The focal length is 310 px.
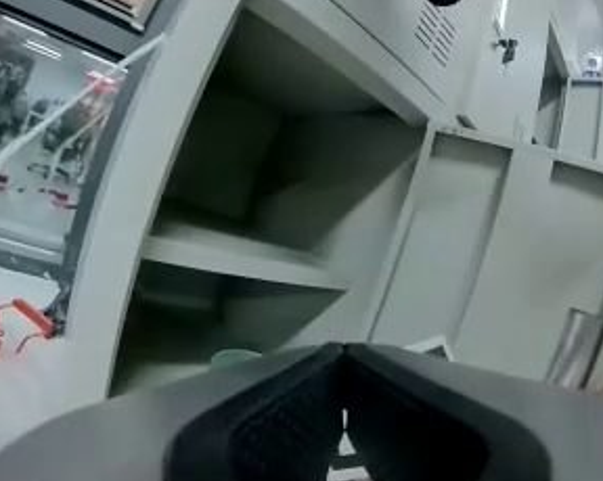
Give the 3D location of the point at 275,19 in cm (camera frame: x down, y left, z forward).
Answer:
(-17.5, 2.4, 21.5)

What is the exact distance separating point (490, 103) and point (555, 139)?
0.506m

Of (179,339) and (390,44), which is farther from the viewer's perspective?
(179,339)

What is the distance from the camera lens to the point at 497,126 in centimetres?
40.4

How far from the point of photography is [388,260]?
34.4 centimetres

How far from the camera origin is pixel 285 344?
0.479 meters

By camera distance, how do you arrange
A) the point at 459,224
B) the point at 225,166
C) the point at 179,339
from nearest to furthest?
1. the point at 459,224
2. the point at 179,339
3. the point at 225,166

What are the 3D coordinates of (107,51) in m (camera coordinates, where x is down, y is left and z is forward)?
(-0.468, 0.514, 0.664)

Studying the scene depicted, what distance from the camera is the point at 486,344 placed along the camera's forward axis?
29.3 cm

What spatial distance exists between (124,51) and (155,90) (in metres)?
0.724

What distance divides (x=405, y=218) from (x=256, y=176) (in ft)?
1.294

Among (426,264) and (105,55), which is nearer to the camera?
(426,264)

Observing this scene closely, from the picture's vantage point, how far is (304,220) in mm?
498

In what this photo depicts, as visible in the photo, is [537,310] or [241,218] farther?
[241,218]

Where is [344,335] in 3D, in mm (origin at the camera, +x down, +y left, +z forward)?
(122, -53, 398)

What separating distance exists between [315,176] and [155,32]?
62.2 centimetres

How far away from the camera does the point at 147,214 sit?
0.198m

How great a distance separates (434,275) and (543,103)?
0.799 metres

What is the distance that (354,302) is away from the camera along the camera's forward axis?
391 millimetres

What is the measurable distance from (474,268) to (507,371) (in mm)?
117

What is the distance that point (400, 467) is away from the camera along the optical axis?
0.080 m

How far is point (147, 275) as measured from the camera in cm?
60.3

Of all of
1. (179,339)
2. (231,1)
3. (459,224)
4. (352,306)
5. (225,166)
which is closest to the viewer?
(231,1)
